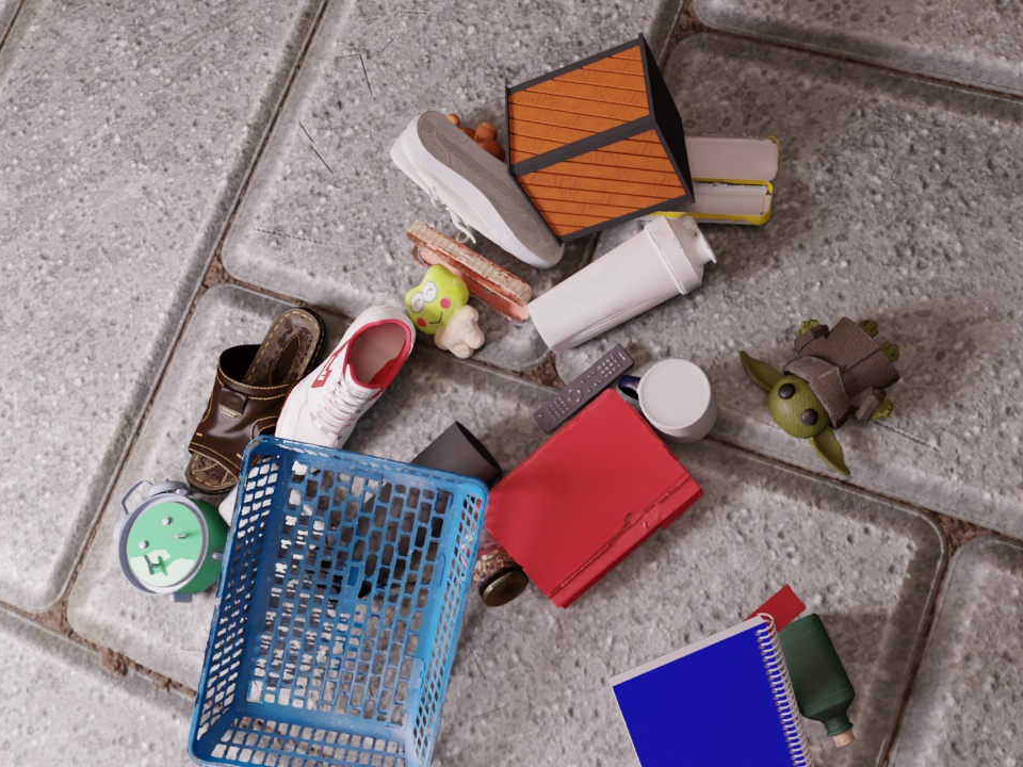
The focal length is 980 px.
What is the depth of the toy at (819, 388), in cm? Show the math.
Edges: (739, 356), (899, 356)
True size ≈ 17.7 cm
Size in the image = 899 - 739 = 160 px
Depth = focal length * true size / size in the image = 980 * 17.7 / 160 = 108.4 cm
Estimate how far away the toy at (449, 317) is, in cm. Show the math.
Edges: (414, 286), (482, 346)
True size ≈ 11.2 cm
Size in the image = sqrt((482 - 414)^2 + (346 - 286)^2) = 91 px
Depth = focal length * true size / size in the image = 980 * 11.2 / 91 = 120.6 cm
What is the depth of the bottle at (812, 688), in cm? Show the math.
Edges: (801, 616), (840, 745)
True size ≈ 14.1 cm
Size in the image = sqrt((840 - 801)^2 + (745 - 616)^2) = 135 px
Depth = focal length * true size / size in the image = 980 * 14.1 / 135 = 102.4 cm
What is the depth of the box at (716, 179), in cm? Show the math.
Edges: (652, 213), (771, 213)
True size ≈ 14.5 cm
Size in the image = 771 - 652 = 119 px
Depth = focal length * true size / size in the image = 980 * 14.5 / 119 = 119.4 cm
